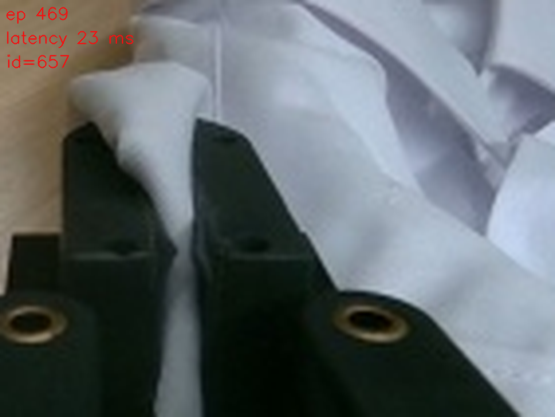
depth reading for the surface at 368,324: 7.9cm
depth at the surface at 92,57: 25.9cm
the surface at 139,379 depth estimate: 8.3cm
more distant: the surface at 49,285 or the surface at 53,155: the surface at 53,155
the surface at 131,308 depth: 8.1cm
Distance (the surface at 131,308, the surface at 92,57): 19.2cm
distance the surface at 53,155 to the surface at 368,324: 17.2cm
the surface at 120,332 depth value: 8.1cm
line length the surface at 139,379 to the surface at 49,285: 1.3cm
